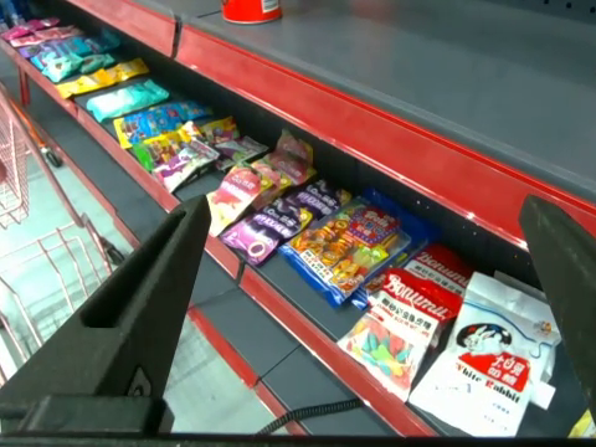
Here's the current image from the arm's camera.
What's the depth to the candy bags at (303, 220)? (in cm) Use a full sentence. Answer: The range from the camera to the candy bags at (303, 220) is 79.9 cm.
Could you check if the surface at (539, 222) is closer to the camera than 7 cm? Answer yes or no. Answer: No.
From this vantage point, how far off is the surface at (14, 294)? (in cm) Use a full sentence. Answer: From the viewpoint of this photo, the surface at (14, 294) is 140.8 cm away.
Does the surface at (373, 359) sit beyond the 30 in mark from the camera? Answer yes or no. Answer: No.
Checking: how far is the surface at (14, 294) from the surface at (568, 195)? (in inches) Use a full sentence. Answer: The surface at (568, 195) lies at a distance from the surface at (14, 294) of about 63.6 in.
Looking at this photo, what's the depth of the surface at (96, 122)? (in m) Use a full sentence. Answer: The surface at (96, 122) lies at roughly 1.138 m from the camera.
